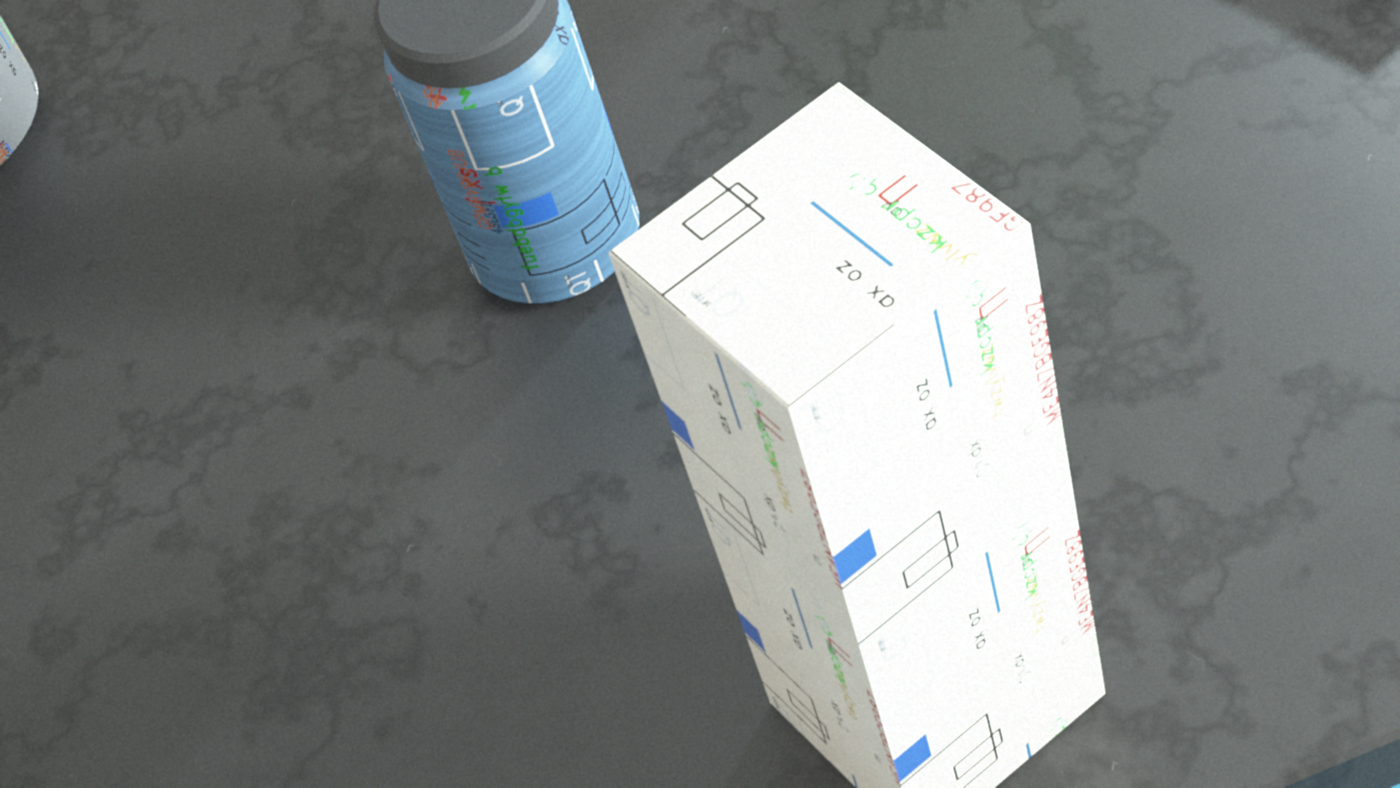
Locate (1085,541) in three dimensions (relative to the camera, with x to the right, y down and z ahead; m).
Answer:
(0.115, 0.044, 0.769)

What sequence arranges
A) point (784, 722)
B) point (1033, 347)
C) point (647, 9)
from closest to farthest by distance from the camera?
point (1033, 347) < point (784, 722) < point (647, 9)

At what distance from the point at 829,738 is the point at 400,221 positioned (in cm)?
28.2

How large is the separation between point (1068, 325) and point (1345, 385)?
89 millimetres

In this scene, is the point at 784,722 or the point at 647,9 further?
the point at 647,9

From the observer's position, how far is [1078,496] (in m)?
0.779

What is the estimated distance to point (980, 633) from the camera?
0.669m

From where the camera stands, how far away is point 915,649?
652 millimetres

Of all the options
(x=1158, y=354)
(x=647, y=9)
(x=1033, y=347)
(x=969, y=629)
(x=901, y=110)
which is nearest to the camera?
(x=1033, y=347)

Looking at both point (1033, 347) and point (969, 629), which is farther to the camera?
point (969, 629)

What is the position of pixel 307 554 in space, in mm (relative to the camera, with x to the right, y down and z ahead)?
(-126, 52, 827)

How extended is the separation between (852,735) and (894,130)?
183mm

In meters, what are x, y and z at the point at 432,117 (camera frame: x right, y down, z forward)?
(-0.083, -0.086, 0.798)

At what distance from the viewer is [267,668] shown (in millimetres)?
803

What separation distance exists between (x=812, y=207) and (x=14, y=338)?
420 mm

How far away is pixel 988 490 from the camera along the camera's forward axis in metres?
0.630

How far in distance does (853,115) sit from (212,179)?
398 millimetres

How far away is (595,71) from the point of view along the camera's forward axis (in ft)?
3.066

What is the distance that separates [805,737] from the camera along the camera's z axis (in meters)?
0.748

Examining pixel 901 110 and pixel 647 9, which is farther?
pixel 647 9

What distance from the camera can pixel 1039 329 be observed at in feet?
1.980

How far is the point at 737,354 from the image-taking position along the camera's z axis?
22.42 inches

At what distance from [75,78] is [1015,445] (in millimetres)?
502
